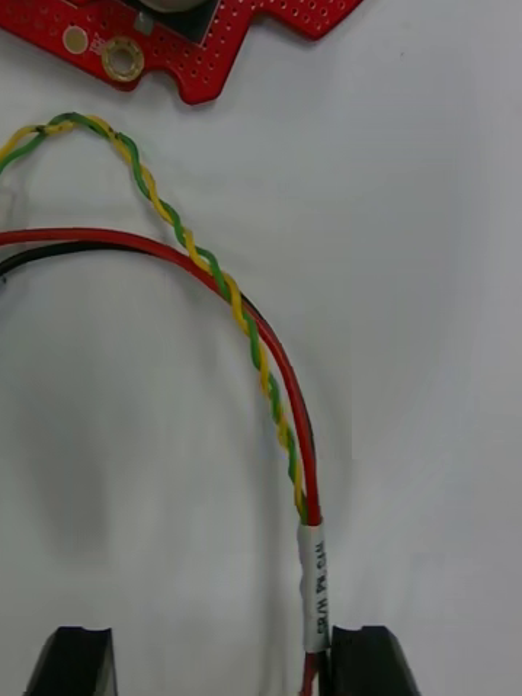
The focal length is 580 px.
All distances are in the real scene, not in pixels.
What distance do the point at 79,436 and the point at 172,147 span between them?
0.054 meters

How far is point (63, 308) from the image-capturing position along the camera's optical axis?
0.318 feet

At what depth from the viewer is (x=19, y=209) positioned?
9.1 centimetres

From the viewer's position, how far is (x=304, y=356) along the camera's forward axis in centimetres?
10.4

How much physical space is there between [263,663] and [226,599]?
20 millimetres

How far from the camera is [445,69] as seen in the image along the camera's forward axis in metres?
0.093

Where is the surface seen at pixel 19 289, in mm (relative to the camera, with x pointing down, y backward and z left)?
(-10, -95, 41)

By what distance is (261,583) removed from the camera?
11.8 cm

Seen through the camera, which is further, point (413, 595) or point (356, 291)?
point (413, 595)

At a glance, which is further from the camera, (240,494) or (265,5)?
(240,494)

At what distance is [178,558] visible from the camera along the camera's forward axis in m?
0.114

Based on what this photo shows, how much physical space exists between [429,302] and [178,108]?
0.176ft

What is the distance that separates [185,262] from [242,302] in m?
0.012

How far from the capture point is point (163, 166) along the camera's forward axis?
9.2cm

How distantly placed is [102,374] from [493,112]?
7.8 cm

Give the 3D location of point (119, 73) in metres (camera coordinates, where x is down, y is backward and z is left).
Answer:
(-0.040, -0.084, 0.021)

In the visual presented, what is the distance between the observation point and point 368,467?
112 mm

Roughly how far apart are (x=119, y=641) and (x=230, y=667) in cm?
2.5

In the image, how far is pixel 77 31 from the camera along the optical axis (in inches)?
3.14

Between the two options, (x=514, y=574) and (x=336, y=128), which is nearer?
(x=336, y=128)

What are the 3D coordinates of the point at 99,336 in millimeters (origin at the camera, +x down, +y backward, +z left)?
(-2, -99, 28)
